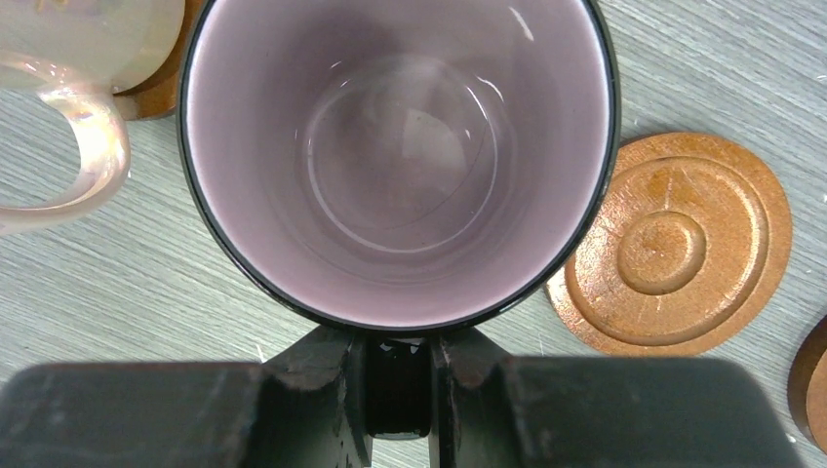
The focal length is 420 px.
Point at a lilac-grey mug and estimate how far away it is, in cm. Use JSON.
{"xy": [400, 124], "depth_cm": 16.5}
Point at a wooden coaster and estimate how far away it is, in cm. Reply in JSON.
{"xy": [667, 280], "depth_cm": 19.8}
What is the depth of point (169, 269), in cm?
21.3
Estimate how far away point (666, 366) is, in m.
0.034
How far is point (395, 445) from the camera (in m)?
0.236
